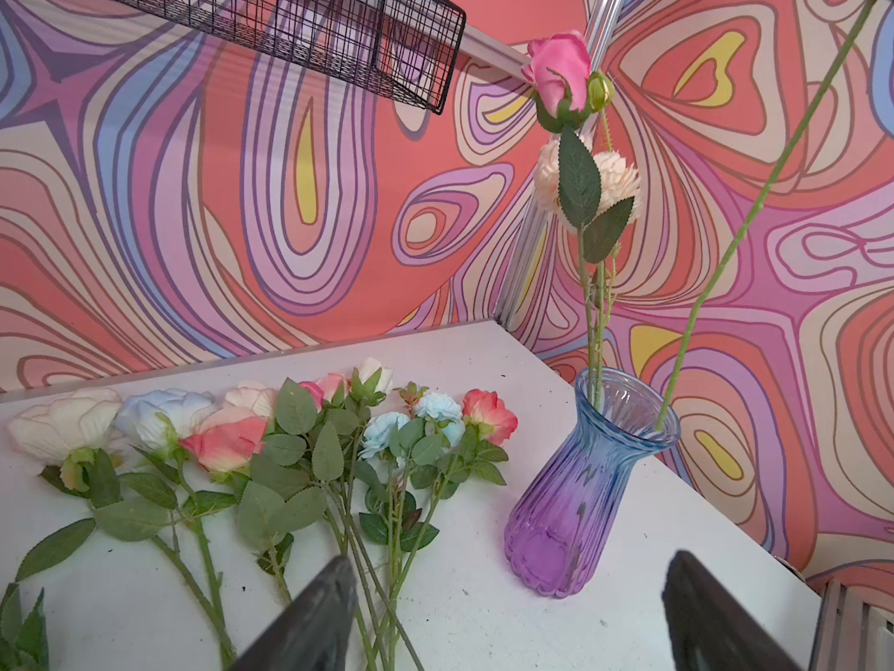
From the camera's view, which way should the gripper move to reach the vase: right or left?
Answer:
Right.
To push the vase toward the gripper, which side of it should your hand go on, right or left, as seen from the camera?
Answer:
Right.
